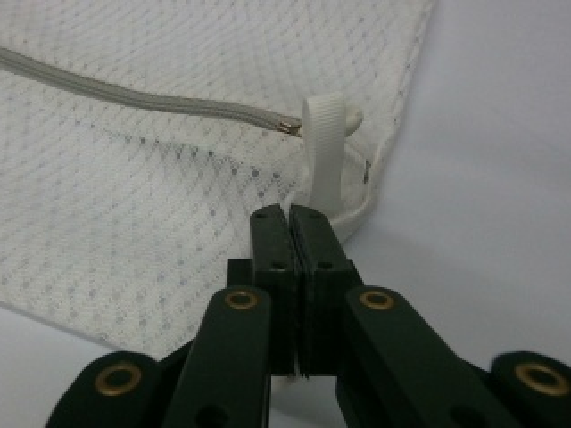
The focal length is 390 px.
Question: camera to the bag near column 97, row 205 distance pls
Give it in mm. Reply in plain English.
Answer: From the lens, the bag near column 97, row 205 is about 125mm away.

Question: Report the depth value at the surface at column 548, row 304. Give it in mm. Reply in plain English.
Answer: The depth of the surface at column 548, row 304 is 120mm.

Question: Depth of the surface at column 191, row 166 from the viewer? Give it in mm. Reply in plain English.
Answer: The distance between the lens and the surface at column 191, row 166 is 131mm.

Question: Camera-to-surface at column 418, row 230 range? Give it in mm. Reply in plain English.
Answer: Seen from the camera, the surface at column 418, row 230 lies at a depth of 128mm.

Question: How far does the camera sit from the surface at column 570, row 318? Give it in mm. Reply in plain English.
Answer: The surface at column 570, row 318 appears at a camera distance of 118mm.

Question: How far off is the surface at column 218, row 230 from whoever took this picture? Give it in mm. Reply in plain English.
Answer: The depth of the surface at column 218, row 230 is 119mm.

